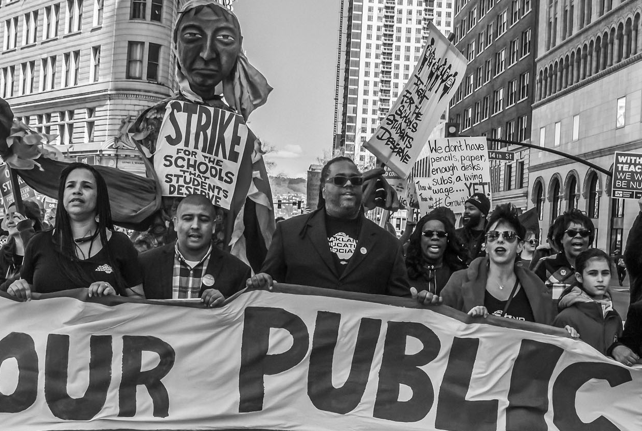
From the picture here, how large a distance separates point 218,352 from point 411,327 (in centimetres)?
102

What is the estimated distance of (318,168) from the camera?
10119mm

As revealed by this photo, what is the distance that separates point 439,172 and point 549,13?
48066mm

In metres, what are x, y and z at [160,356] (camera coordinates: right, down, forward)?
(-0.83, 0.72, 4.15)

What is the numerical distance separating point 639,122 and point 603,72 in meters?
5.31

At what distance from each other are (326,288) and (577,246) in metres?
3.12

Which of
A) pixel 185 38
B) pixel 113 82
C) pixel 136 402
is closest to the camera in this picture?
pixel 136 402

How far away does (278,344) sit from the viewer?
4241 mm

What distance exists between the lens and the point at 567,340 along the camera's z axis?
4262 mm

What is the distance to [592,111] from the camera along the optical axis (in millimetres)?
46877

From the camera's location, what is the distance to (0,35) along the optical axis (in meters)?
58.6

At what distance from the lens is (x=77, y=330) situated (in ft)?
13.5

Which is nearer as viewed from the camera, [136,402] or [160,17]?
[136,402]

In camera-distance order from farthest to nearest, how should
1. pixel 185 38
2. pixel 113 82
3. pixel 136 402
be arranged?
1. pixel 113 82
2. pixel 185 38
3. pixel 136 402

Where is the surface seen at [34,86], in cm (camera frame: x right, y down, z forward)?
(-1980, -889, 5579)

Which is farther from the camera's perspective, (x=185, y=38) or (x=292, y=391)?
(x=185, y=38)

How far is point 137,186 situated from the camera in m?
6.22

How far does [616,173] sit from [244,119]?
16.6 meters

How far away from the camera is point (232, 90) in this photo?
251 inches

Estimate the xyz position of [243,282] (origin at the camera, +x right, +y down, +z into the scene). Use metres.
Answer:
(-0.43, 0.37, 4.50)

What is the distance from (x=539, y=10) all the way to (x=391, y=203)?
5228cm

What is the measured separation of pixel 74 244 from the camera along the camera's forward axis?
4.44 metres
